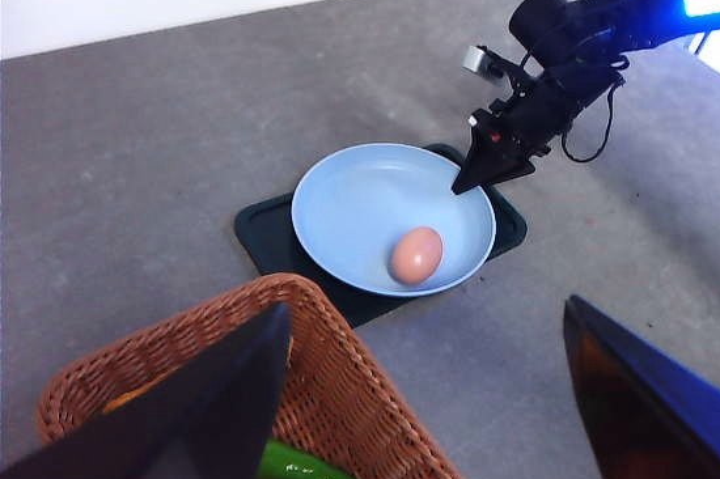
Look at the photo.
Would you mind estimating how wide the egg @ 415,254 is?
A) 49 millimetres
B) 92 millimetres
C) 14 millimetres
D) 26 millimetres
A
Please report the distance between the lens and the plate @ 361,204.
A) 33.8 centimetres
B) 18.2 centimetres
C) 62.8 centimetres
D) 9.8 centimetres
C
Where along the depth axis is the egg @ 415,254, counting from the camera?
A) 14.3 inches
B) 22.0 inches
B
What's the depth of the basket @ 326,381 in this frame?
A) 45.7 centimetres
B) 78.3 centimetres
A
